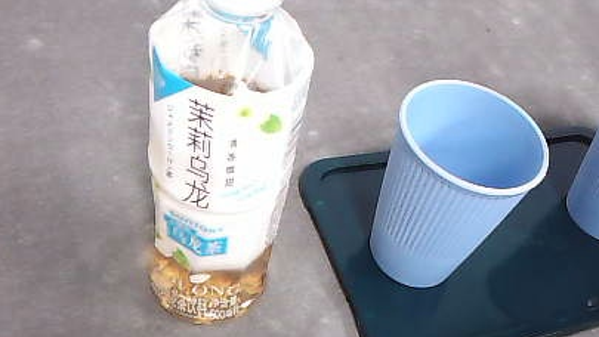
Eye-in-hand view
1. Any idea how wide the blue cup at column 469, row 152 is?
73 millimeters.
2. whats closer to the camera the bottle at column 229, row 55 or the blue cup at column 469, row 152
The bottle.
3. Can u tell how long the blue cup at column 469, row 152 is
119 millimeters.
